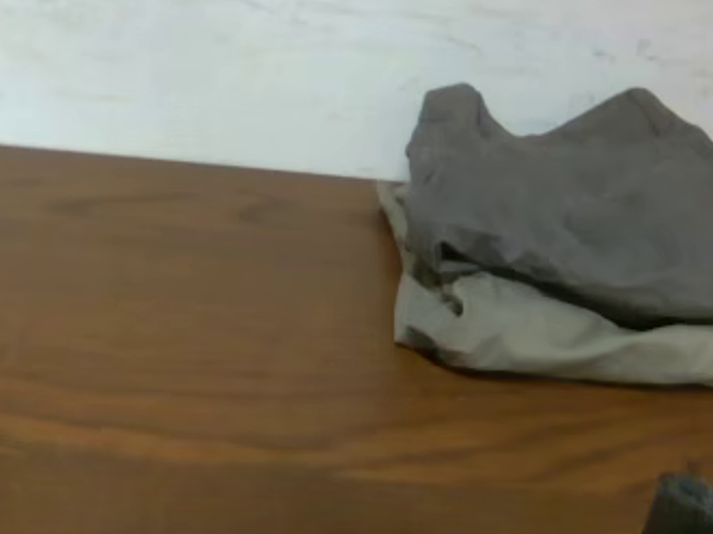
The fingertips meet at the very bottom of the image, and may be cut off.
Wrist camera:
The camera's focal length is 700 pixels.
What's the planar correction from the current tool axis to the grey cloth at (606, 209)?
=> To center the grey cloth at (606, 209) on the tool axis, the gripper moves 7.6 inches to the right and 3.1 inches down.
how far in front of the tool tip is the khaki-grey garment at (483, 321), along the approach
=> The forward offset of the khaki-grey garment at (483, 321) from the gripper's fingertips along the tool axis is 9.7 inches.
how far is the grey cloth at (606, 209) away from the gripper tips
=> From the end effector fingertips to the grey cloth at (606, 209) it is 16.0 inches.
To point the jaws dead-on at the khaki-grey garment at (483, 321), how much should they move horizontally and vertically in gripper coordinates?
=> The sideways and vertical offset from the gripper's axis to the khaki-grey garment at (483, 321) is 3.6 inches to the right and 4.1 inches down.
